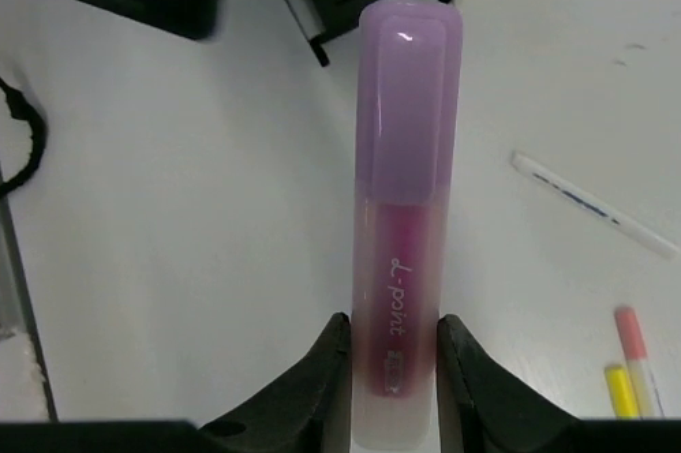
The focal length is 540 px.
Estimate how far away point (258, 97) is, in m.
0.403
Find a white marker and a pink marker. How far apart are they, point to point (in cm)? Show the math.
White marker: at (531, 169), depth ≈ 36.7 cm
Pink marker: at (411, 37), depth ≈ 11.5 cm
Gap in the image plane ≈ 8.4 cm
Depth gap = 36.7 - 11.5 = 25.2 cm
Distance = sqrt(gap in the image plane^2 + depth gap^2) = sqrt(8.4^2 + 25.2^2) = 26.6 cm
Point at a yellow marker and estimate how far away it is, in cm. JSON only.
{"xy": [617, 371], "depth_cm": 33.4}
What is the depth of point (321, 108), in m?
0.396
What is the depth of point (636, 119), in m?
0.367
